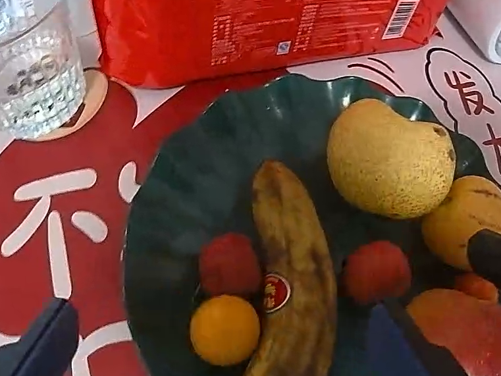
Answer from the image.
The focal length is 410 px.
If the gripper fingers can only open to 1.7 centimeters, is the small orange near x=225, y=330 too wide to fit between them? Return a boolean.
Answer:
True
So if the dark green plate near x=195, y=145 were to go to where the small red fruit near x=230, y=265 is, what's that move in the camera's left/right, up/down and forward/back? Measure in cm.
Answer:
Right by 1.8 centimeters, then down by 6.0 centimeters, then back by 4.4 centimeters
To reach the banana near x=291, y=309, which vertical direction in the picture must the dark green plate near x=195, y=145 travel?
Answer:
Down
